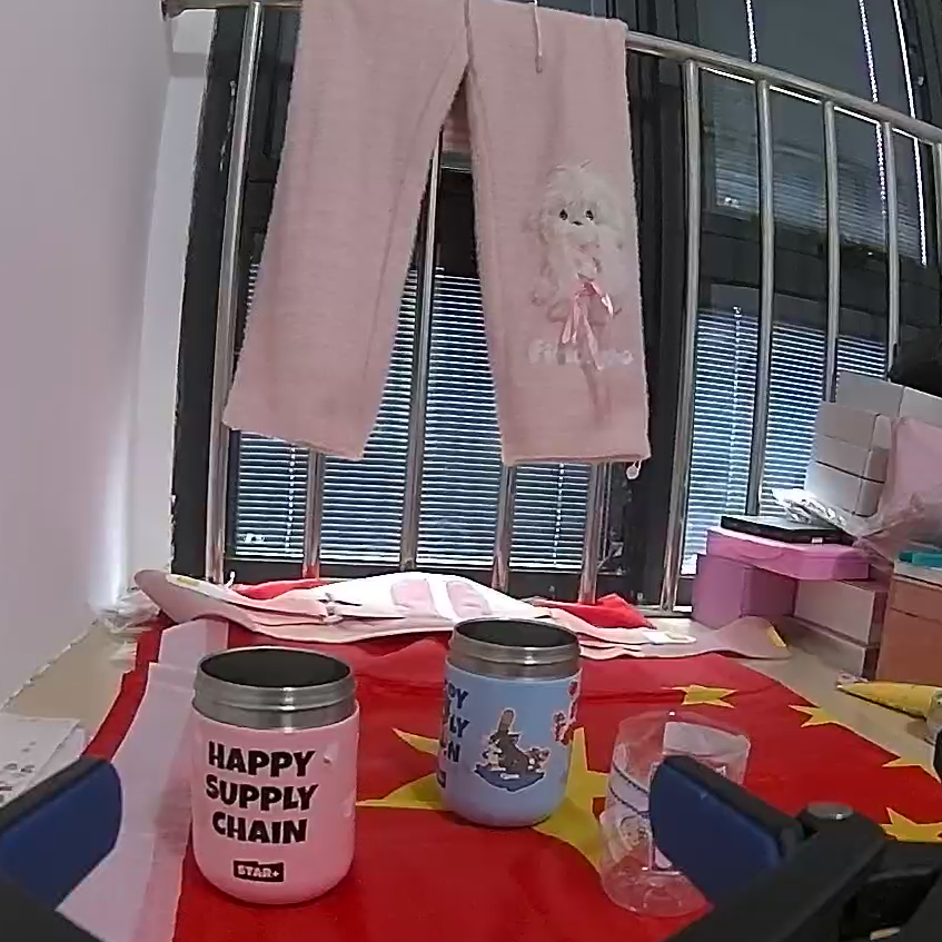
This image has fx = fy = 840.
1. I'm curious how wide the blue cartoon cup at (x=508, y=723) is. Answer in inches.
around 3.0 inches
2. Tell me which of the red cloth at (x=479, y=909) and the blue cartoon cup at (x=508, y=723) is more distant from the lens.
the blue cartoon cup
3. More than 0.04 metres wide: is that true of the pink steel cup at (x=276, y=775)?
yep
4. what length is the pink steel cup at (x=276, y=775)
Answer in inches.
around 5.0 inches
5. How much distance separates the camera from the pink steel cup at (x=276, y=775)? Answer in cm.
around 36.7 centimetres
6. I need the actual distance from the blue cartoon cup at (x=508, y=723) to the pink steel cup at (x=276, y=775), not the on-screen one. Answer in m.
around 0.157 metres
